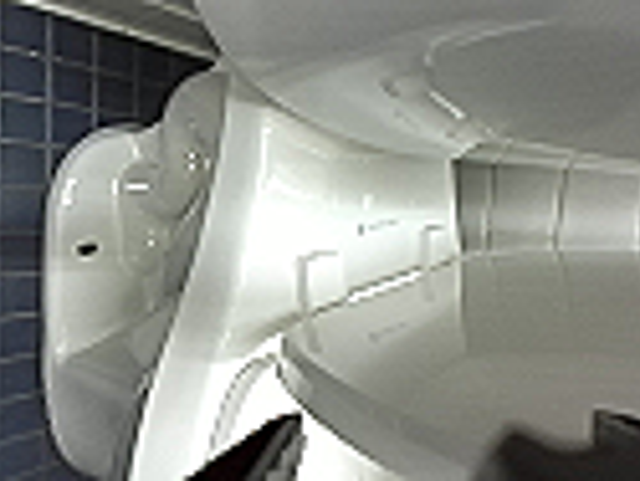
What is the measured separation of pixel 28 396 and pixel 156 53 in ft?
1.561

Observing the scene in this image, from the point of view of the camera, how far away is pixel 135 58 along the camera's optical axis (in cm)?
63.8

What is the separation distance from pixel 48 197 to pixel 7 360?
8.00 inches

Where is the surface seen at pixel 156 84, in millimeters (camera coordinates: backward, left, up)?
(-658, 224, 215)

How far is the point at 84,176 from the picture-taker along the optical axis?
58.6cm

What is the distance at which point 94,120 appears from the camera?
24.06 inches

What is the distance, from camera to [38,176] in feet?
1.903

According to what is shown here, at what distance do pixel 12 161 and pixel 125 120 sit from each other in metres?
0.137

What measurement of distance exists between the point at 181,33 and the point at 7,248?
0.341m

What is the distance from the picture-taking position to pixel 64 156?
0.588m

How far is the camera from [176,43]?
0.650m

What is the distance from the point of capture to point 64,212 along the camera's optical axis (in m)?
0.585

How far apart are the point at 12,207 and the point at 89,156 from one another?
0.338 ft

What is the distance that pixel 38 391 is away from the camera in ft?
1.974

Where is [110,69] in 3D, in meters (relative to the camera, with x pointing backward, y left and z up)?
(-0.618, 0.268, 0.220)

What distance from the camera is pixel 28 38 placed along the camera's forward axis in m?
0.559

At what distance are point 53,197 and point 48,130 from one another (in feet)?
0.260

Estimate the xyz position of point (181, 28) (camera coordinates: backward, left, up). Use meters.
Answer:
(-0.610, 0.175, 0.272)
